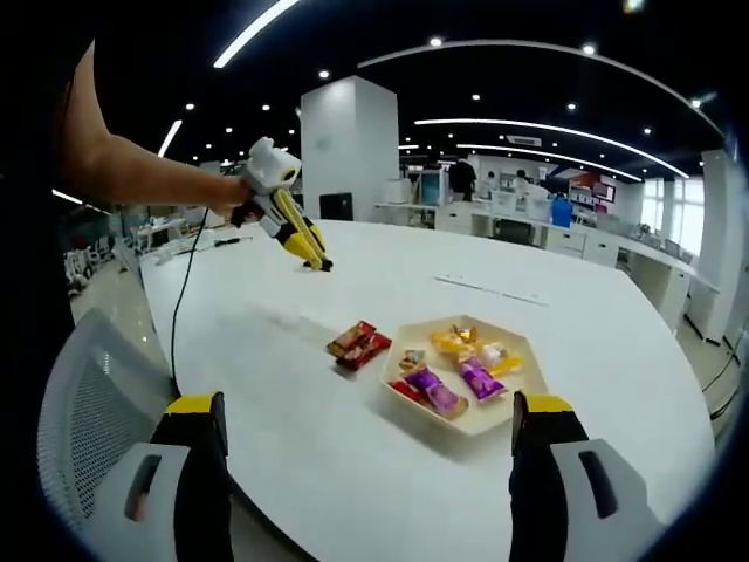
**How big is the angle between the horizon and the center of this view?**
Approx. 22°

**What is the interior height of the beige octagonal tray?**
Approx. 27 mm

